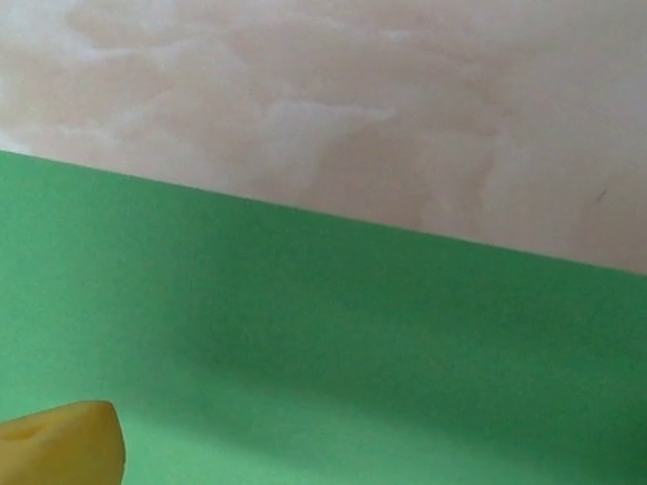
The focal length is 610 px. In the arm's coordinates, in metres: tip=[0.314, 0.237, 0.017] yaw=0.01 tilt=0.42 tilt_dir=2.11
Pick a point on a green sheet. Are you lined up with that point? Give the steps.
Green sheet: pixel (341, 392)
Spot straight below the gripper: (402, 410)
Gap right in the picture ≈ -0.011 m
Gap up in the picture ≈ 0.002 m
Picture right, in the arm's axes = (cos(yaw), sin(yaw)) = (cos(0.01), sin(0.01)) = (1.000, 0.010)
Picture up, in the arm's axes = (-sin(yaw), cos(yaw)) = (-0.010, 1.000)
Move = gap right × picture right + gap up × picture up = -0.011 × (1.000, 0.010) + 0.002 × (-0.010, 1.000) = (-0.011, 0.002) m
Goal = tip + move = (0.314, 0.237) + (-0.011, 0.002) = (0.303, 0.239) m
Distance to move = √((-0.011)² + 0.002²) = 0.011 m
Lined up (within 0.02 m)? 0.011 < 0.02, so yes
